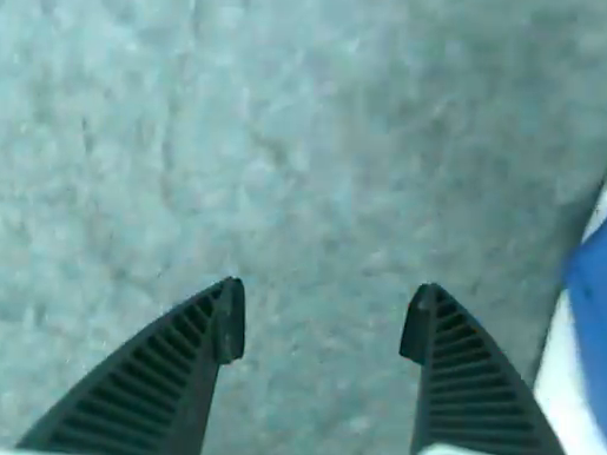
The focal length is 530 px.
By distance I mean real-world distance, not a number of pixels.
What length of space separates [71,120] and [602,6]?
0.673 feet

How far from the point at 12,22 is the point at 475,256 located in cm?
19.8

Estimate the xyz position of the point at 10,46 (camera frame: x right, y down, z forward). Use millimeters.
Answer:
(-105, -65, 185)

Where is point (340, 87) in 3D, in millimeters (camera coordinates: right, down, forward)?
(14, -53, 201)

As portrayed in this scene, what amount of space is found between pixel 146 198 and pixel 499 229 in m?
0.143

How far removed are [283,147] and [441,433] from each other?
137mm

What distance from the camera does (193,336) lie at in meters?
0.111

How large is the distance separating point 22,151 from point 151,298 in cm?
7.4

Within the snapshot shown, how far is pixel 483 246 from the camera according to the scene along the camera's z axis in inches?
8.78

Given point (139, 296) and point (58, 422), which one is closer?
point (58, 422)

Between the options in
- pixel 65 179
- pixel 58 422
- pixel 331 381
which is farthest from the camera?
pixel 331 381

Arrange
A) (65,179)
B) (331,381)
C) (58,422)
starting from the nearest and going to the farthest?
(58,422)
(65,179)
(331,381)

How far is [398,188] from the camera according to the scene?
0.213 m

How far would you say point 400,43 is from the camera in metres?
0.199

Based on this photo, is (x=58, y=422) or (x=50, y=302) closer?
(x=58, y=422)

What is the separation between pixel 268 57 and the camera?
0.641 feet

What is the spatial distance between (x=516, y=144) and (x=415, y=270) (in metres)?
0.064

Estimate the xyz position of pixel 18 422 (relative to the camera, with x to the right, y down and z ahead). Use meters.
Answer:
(-0.120, 0.082, 0.223)

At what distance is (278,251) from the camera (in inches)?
8.45

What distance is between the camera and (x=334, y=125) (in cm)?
20.4

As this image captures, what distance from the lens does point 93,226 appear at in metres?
0.204

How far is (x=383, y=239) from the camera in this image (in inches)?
8.58
